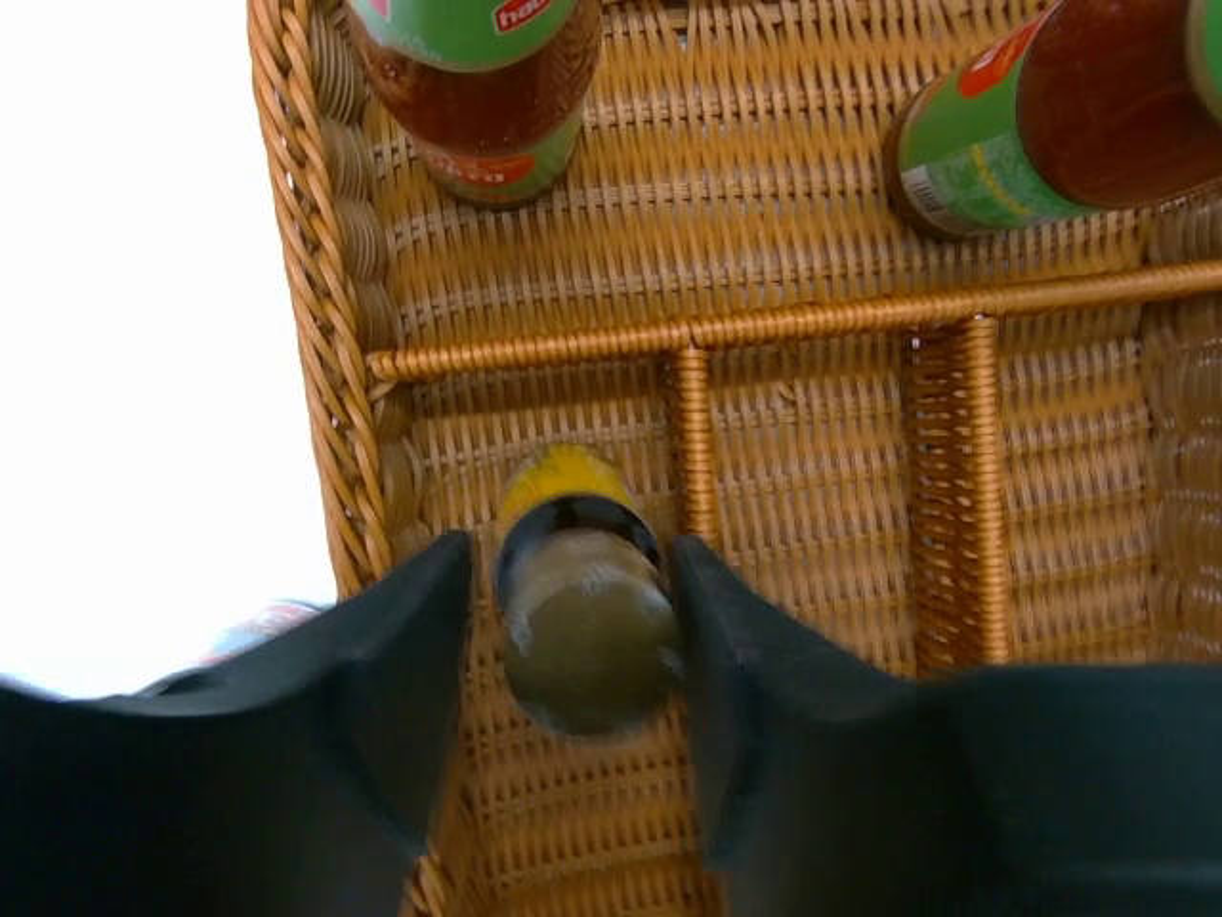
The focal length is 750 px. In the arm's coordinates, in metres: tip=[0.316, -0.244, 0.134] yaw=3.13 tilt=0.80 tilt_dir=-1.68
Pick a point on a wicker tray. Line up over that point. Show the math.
Wicker tray: at (948, 449)
Going straight down, the gripper lands at: (569, 549)
Error right in the image ~ 0.124 m
Error up in the image ~ 0.012 m
Image right, in the arm's axes = (cos(yaw), sin(yaw)) = (cos(3.13), sin(3.13)) = (-1.000, 0.012)
Image up, in the arm's axes = (-sin(yaw), cos(yaw)) = (-0.012, -1.000)
Move = error right * image right + error up * image up = 0.124 * (-1.000, 0.012) + 0.012 * (-0.012, -1.000) = (-0.124, -0.011) m
Target = tip + move = (0.316, -0.244) + (-0.124, -0.011) = (0.192, -0.255) m
Distance to move = sqrt((-0.124)**2 + (-0.011)**2) = 0.124 m
Already lined up (within 0.02 m)? 0.124 >= 0.02, so no
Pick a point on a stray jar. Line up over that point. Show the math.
Stray jar: at (592, 629)
Going straight down, the gripper lands at: (569, 549)
Error right in the image ~ 0.002 m
Error up in the image ~ -0.004 m
Image right, in the arm's axes = (cos(yaw), sin(yaw)) = (cos(3.13), sin(3.13)) = (-1.000, 0.012)
Image up, in the arm's axes = (-sin(yaw), cos(yaw)) = (-0.012, -1.000)
Move = error right * image right + error up * image up = 0.002 * (-1.000, 0.012) + (-0.004) * (-0.012, -1.000) = (-0.002, 0.004) m
Target = tip + move = (0.316, -0.244) + (-0.002, 0.004) = (0.314, -0.240) m
Distance to move = sqrt((-0.002)**2 + 0.004**2) = 0.004 m
Already lined up (within 0.02 m)? 0.004 < 0.02, so yes
